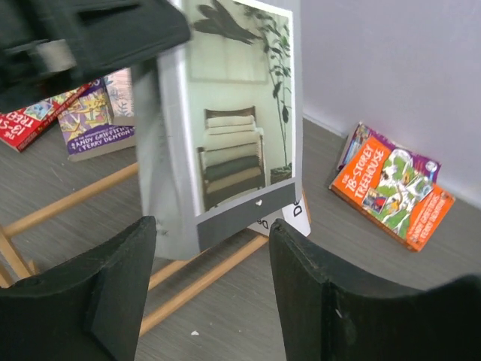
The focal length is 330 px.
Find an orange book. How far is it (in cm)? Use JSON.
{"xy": [379, 183], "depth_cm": 62.2}
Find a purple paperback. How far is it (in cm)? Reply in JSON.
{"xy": [95, 137], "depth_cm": 58.4}
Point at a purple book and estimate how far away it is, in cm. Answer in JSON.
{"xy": [428, 165], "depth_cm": 69.1}
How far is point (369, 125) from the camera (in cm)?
70.8
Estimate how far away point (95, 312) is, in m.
0.077
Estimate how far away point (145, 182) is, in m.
0.202
